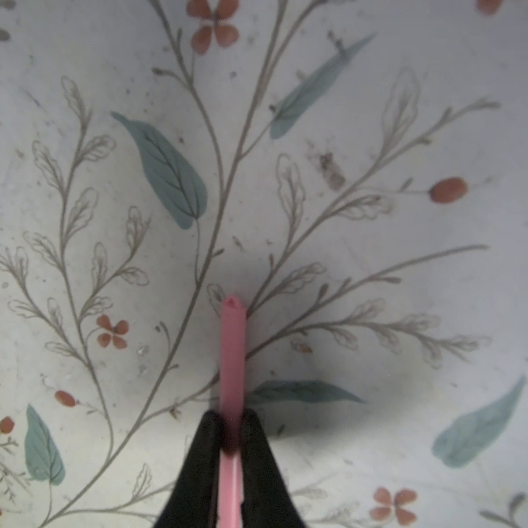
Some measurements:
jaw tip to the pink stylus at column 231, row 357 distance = 24 millimetres
